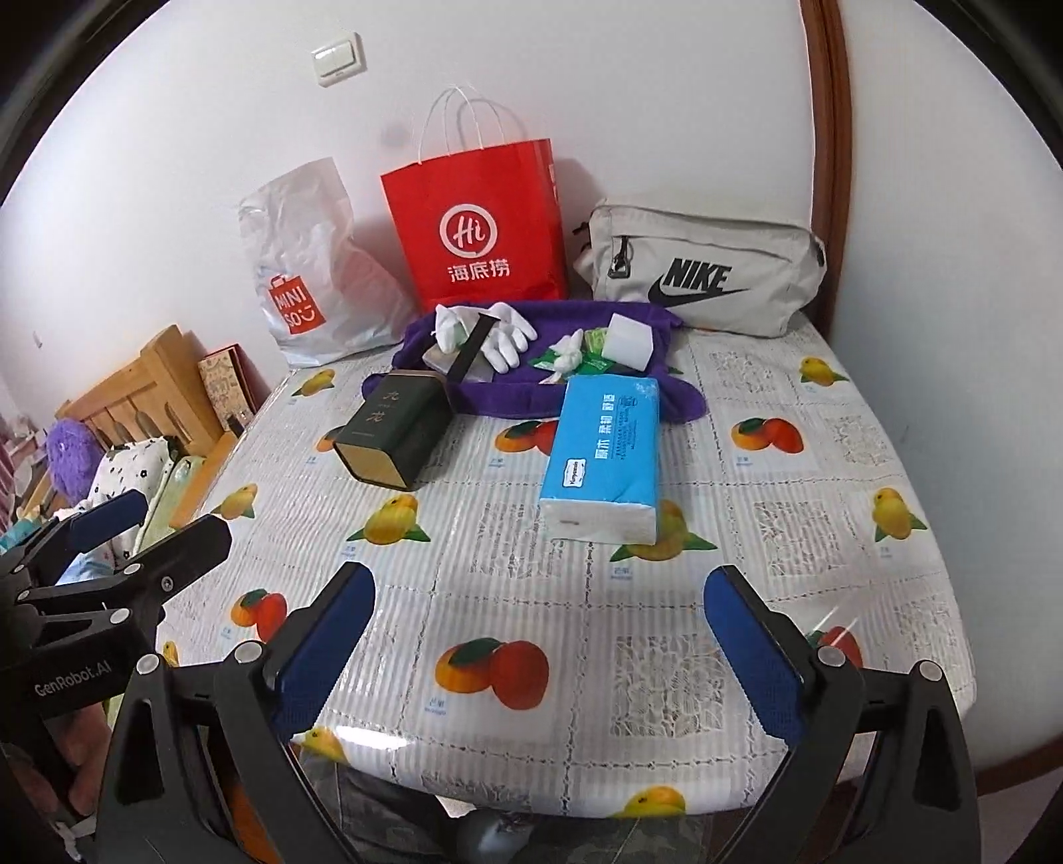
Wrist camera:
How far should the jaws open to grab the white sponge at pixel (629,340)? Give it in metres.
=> Around 0.052 m.
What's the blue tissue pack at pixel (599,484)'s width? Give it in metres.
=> Around 0.085 m.
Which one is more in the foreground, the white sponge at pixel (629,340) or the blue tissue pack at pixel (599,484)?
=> The blue tissue pack.
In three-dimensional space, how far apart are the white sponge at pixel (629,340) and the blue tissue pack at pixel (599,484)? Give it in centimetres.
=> Around 19.5 cm.
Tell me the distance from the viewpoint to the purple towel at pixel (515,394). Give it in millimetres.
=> Around 433 mm.
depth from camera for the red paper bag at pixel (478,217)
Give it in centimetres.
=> Around 49.7 cm.
